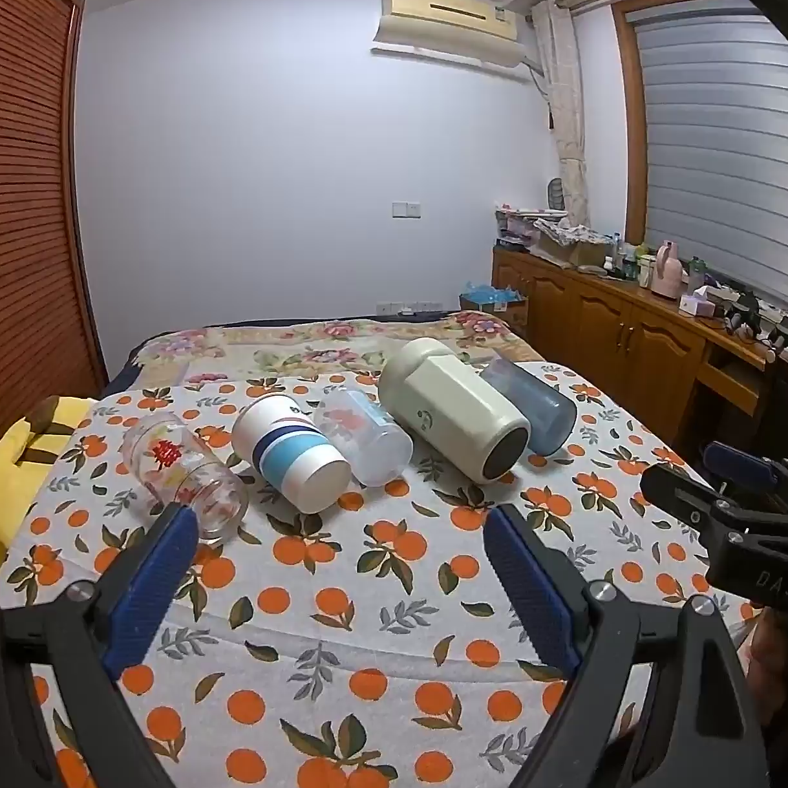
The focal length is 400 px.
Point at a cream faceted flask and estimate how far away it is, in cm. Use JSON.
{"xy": [452, 406], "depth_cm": 31.8}
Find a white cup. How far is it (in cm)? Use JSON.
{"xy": [291, 452], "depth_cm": 28.3}
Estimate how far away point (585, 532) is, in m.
0.265
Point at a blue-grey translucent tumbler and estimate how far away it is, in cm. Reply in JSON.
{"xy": [531, 404], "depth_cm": 34.7}
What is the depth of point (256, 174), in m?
1.833
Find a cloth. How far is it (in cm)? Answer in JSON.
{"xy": [346, 591], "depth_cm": 23.5}
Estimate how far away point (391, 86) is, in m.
1.689
